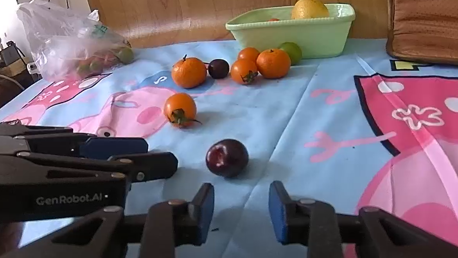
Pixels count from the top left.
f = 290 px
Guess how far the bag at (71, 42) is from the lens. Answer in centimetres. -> 47.5 cm from the camera.
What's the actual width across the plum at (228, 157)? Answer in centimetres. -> 2.7 cm
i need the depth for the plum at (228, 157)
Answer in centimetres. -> The depth is 17.8 cm.
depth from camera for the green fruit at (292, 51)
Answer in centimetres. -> About 33.1 cm from the camera.
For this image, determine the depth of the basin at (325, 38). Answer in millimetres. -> About 332 mm.
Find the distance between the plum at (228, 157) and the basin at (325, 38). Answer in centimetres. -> approx 22.5 cm
